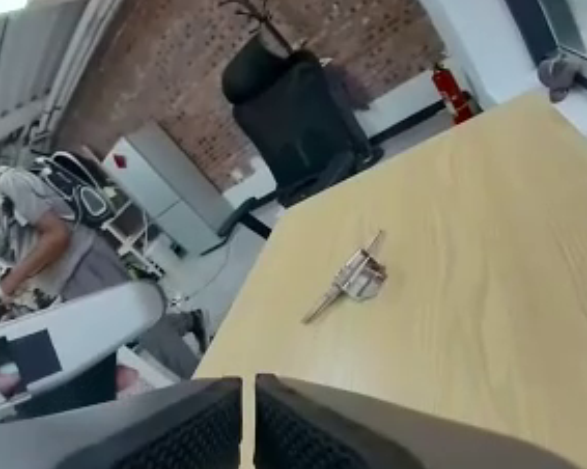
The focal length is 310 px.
(1) Find the depth of the point at x=332, y=52. Use mm.
Solution: 2352 mm.
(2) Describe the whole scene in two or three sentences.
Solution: A small shiny metallic object lies on a light wood tabletop in a tilted view of a workspace. Behind the table are a black office chair, a brick wall, a red fire extinguisher and a pale cabinet. A person in a grey shirt is partly visible on the left.
(3) Give me the depth of the clip at x=349, y=281. Use mm.
Solution: 406 mm.
(4) How much distance separates the camera from the point at x=57, y=376, in mm?
Solution: 99 mm.
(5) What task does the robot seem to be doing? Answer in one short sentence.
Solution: It seems to be approaching a small metallic object on the table, perhaps to pick it up.
(6) In terms of depth, which comes first from the camera: the point at x=86, y=127 or the point at x=428, y=260?
Solution: The point at x=428, y=260.
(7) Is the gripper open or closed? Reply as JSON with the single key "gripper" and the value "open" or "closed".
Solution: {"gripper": "closed"}
